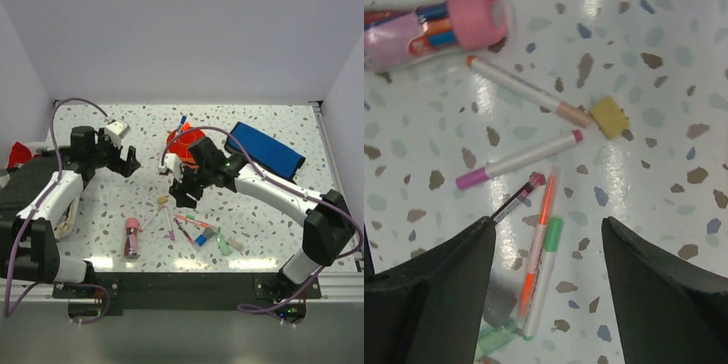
Operator: camera to the green-capped marker at (551, 237) distance pls
Measure in cm. Round it. Number only.
Robot: 27
Operator: How far from the camera would you say pixel (401, 184) is? Measure in cm. Round it. Number only.
Robot: 29
Operator: Check: the pink-capped tube at (416, 31) nearer than 13 centimeters to camera? (yes/no)
Robot: No
